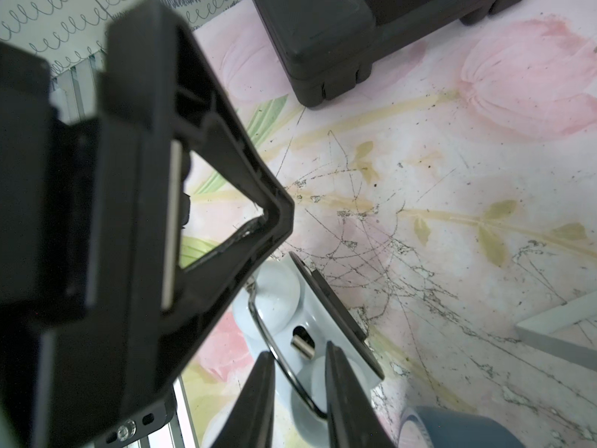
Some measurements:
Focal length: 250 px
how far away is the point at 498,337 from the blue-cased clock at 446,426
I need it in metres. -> 0.093
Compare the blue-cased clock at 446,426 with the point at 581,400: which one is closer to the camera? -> blue-cased clock at 446,426
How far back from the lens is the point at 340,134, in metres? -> 0.230
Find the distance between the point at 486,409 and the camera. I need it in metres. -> 0.170
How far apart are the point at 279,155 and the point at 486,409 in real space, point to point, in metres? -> 0.238
